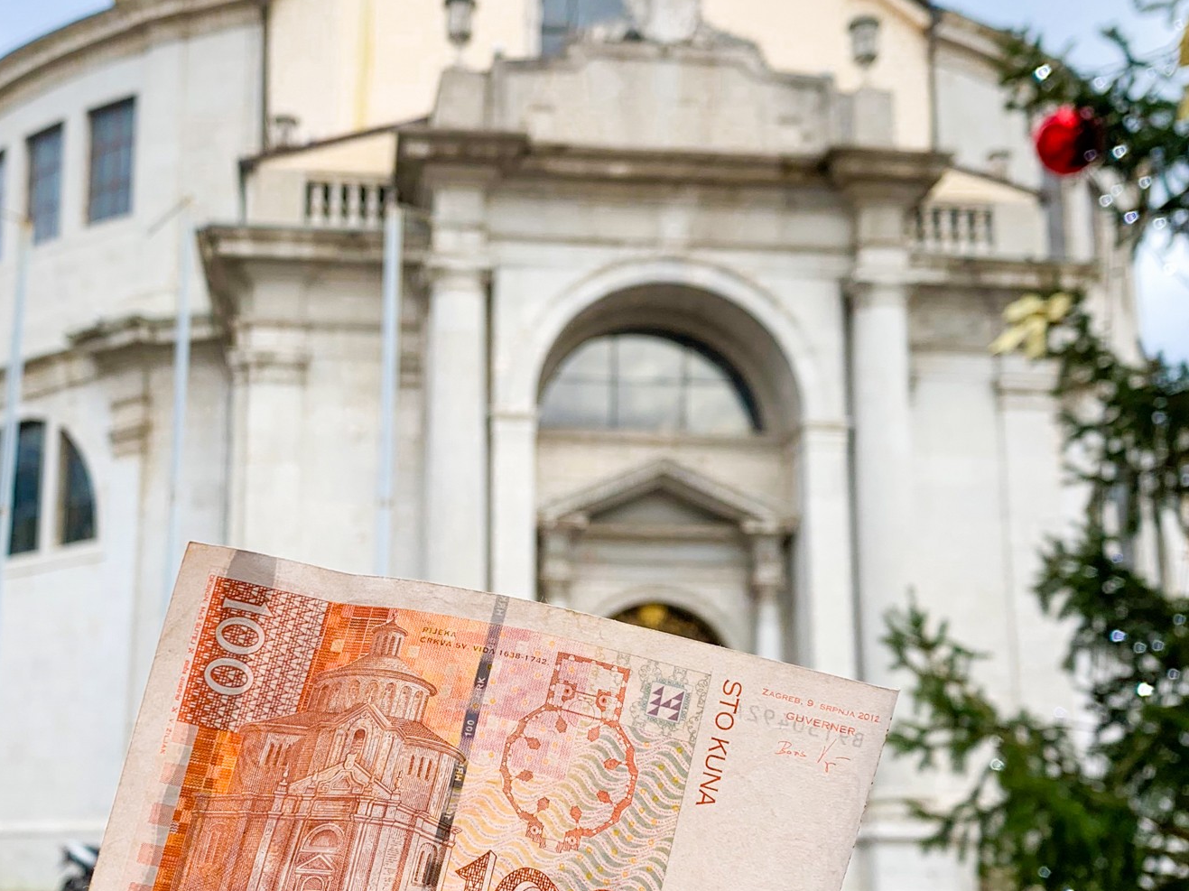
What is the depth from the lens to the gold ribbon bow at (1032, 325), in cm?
547.7
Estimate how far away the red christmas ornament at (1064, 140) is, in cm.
531.2
